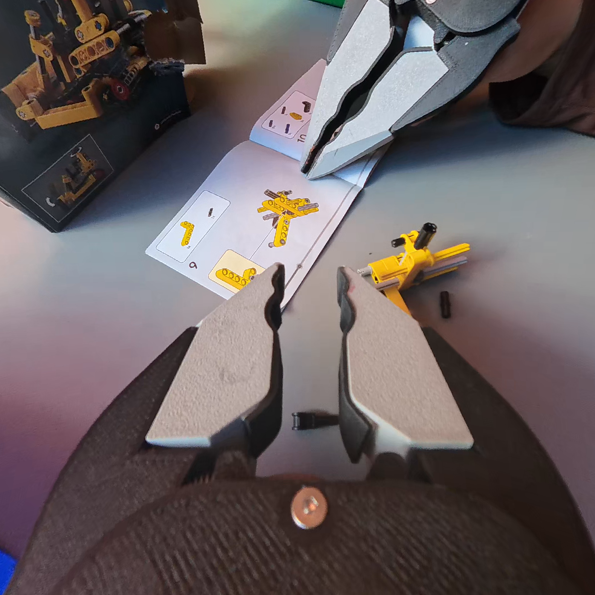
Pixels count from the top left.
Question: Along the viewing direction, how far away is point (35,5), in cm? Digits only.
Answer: 14.6

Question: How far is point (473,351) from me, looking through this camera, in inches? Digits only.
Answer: 6.7

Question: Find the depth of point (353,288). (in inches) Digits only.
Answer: 4.4

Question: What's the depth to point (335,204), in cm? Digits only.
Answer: 21.6

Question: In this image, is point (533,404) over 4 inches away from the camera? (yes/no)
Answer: Yes.

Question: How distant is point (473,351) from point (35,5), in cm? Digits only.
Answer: 27.8

